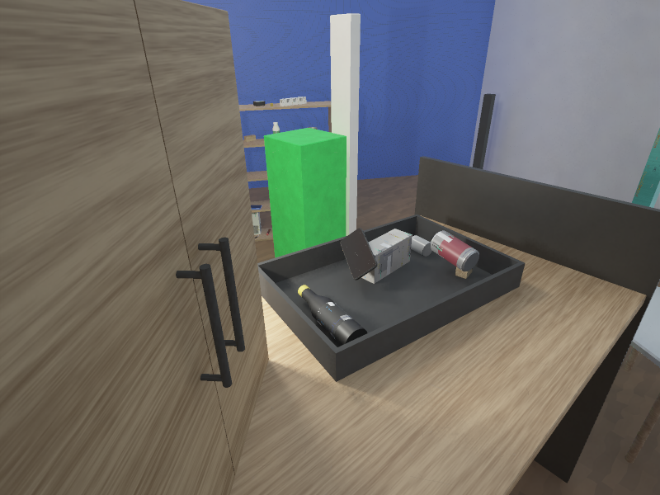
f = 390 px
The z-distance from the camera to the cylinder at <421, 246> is 1187mm.
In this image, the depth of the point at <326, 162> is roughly 2205mm.
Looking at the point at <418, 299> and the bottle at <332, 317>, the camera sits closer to the bottle at <332, 317>.
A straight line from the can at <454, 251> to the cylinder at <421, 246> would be 163mm long.
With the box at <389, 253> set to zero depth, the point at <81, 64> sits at -827mm.
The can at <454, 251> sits 1034mm from the camera.
